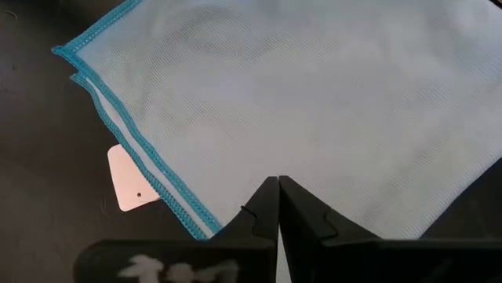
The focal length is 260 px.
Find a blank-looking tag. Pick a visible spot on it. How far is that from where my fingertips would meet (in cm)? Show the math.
Where the fingertips would meet: pixel (276, 186), depth: about 10.9 cm
Blank-looking tag: pixel (128, 180), depth: about 18.8 cm
Forward = object depth - fingertip depth = 18.8 - 10.9 = 7.9 cm
Right of the fingertips: about -10.2 cm
Down from the fingertips: about 0.9 cm
Total distance = sqrt(forward^2 + right^2 + down^2) = sqrt(7.9^2 + (-10.2)^2 + 0.9^2) = 12.9 cm
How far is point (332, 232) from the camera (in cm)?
6.0
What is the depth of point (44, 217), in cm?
19.4
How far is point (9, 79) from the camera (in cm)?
22.6
